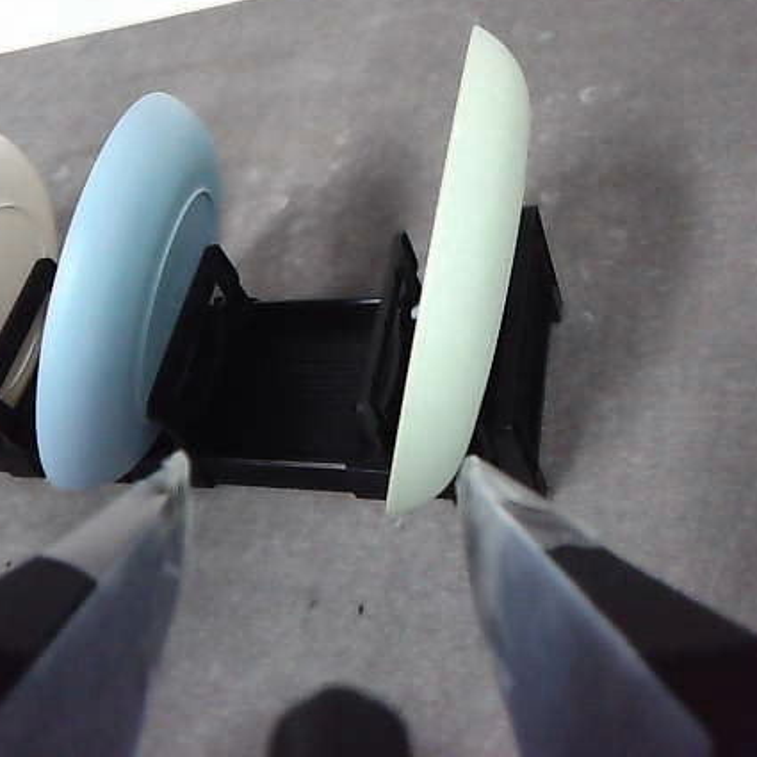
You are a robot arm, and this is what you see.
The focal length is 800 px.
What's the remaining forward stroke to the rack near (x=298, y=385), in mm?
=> The rack near (x=298, y=385): 295 millimetres.
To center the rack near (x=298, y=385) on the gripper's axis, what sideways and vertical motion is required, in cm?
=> Move the gripper 1.6 centimetres left and 12.2 centimetres down.
